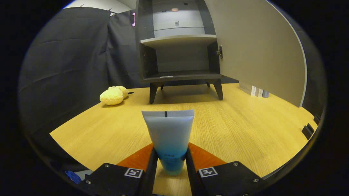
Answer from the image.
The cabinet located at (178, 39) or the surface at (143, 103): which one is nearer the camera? cabinet located at (178, 39)
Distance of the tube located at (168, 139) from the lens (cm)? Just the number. 9.7
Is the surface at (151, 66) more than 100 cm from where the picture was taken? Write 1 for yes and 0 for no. 0
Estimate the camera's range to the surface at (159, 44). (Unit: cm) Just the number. 43.8
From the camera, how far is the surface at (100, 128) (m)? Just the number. 0.294
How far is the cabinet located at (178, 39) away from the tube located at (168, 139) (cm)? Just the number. 42.6
